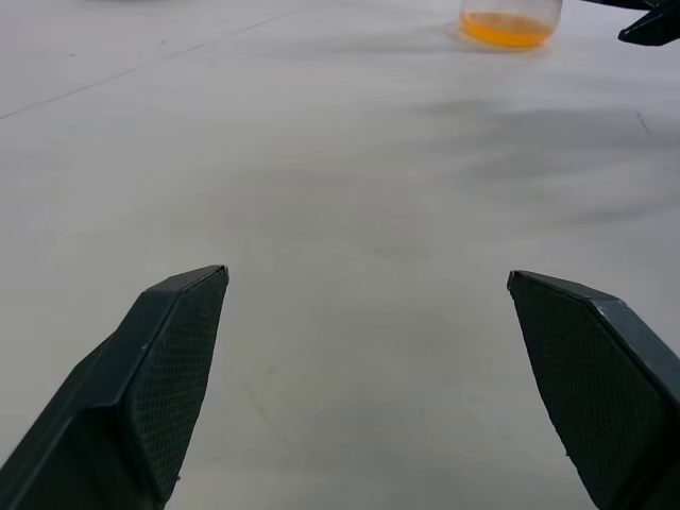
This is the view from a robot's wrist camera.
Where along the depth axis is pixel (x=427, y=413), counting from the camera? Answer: around 4.5 in
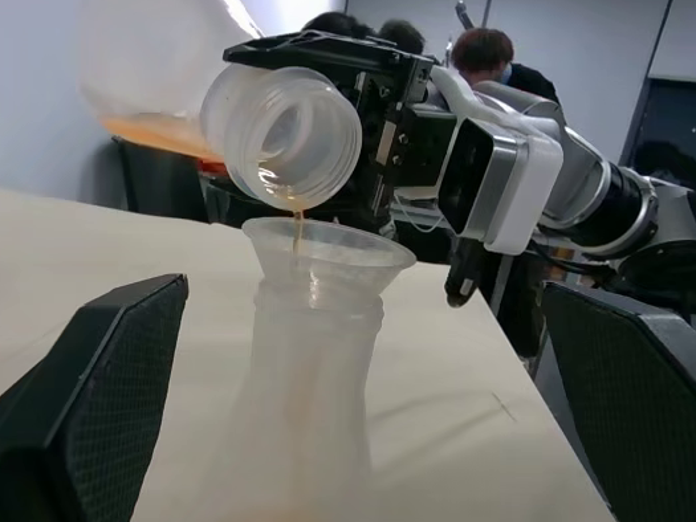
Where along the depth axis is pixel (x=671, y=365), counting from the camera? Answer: around 2.7 in
